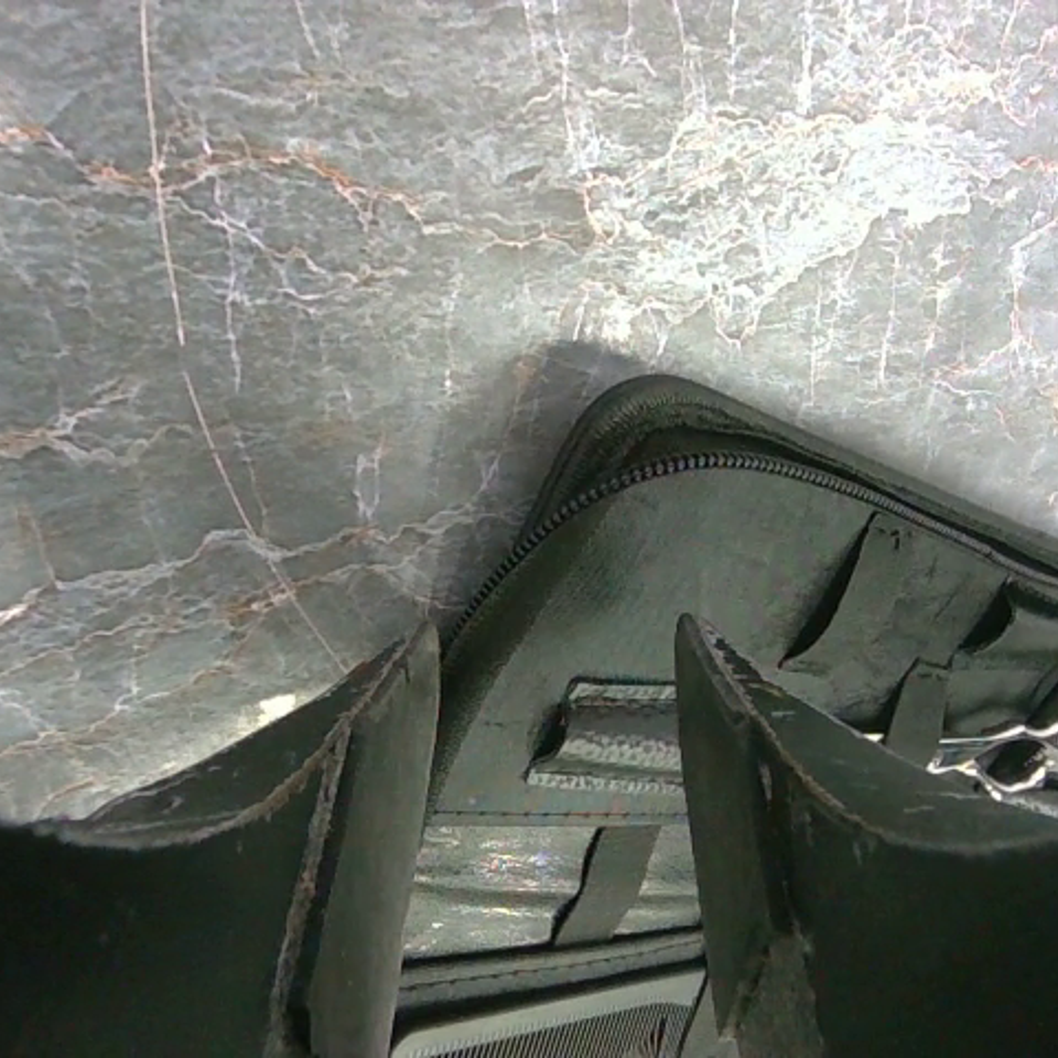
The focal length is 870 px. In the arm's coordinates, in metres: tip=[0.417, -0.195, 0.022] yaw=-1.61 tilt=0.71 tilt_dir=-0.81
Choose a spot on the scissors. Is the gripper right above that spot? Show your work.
Scissors: pixel (1008, 759)
Spot straight below the gripper: (545, 632)
Gap right in the image ≈ 0.166 m
Gap up in the image ≈ -0.094 m
Image right, in the arm's axes = (cos(yaw), sin(yaw)) = (cos(-1.61), sin(-1.61)) = (-0.039, -0.999)
Image up, in the arm's axes = (-sin(yaw), cos(yaw)) = (0.999, -0.039)
Move = gap right * image right + gap up * image up = 0.166 * (-0.039, -0.999) + (-0.094) * (0.999, -0.039) = (-0.100, -0.162) m
New position = tip + move = (0.417, -0.195) + (-0.100, -0.162) = (0.317, -0.357) m
Length of the move = sqrt((-0.100)^2 + (-0.162)^2) = 0.190 m
Lined up (within 0.02 m)? 0.190 >= 0.02, so no
